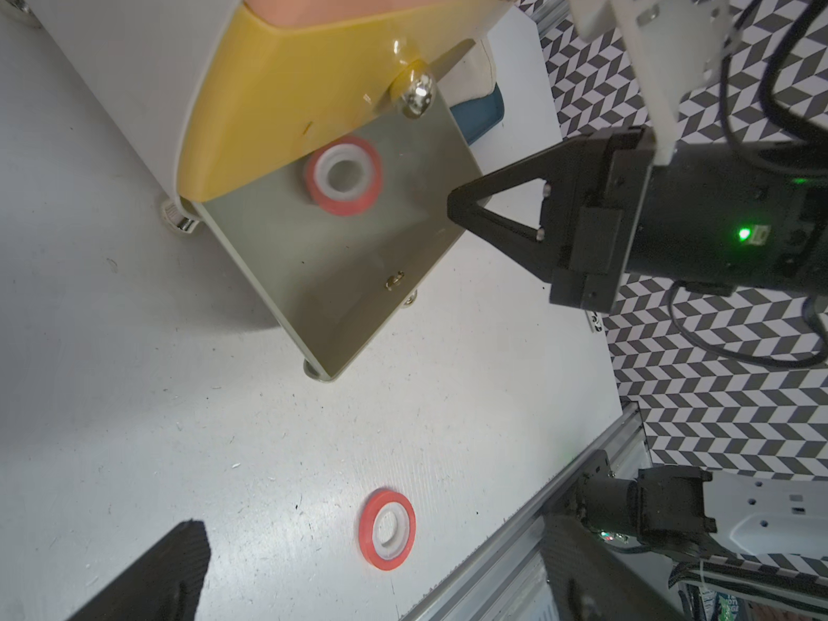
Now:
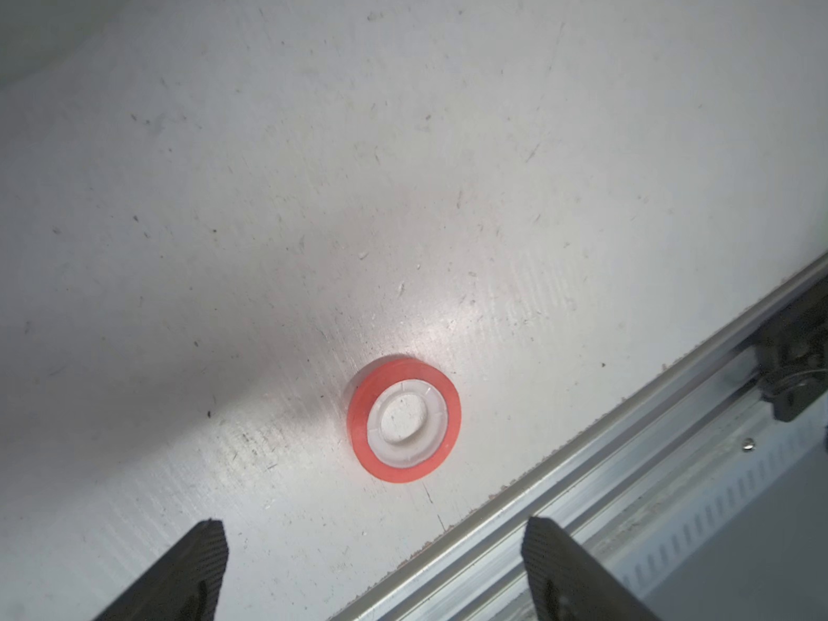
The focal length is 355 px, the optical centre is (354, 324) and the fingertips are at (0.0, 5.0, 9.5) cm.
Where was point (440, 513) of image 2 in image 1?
[397, 603]
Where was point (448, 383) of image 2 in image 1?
[411, 507]
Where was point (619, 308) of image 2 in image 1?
[481, 480]
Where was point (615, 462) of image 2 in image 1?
[488, 579]
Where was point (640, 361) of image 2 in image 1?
[493, 515]
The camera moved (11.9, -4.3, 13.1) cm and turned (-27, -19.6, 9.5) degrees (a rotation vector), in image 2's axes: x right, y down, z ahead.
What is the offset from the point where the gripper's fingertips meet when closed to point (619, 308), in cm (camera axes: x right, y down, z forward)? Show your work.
Same point in image 1: (481, 480)
Lens distortion: small, but non-square pixels can throw off triangulation
Estimated depth ≈ 19.7 cm
Right of the camera = (x − centre x) × depth ÷ focal length = (619 − 354) × 19.7 ÷ 355 = 14.7 cm
Down from the camera = (y − centre y) × depth ÷ focal length = (308 − 324) × 19.7 ÷ 355 = -0.9 cm
Offset = (right, down, depth) − fingertips = (14.7, -0.9, 19.7) − (0.0, 5.0, 9.5) = (14.7, -5.9, 10.2) cm
Between the fingers? no
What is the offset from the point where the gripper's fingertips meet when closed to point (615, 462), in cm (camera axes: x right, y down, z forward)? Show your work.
Same point in image 1: (488, 579)
Lens distortion: small, but non-square pixels can throw off triangulation
Estimated depth ≈ 21.3 cm
Right of the camera ≈ 15.6 cm
Down from the camera ≈ 7.6 cm
Offset = (right, down, depth) − fingertips = (15.6, 7.6, 21.3) − (0.0, 5.0, 9.5) = (15.6, 2.6, 11.8) cm
Between the fingers? no
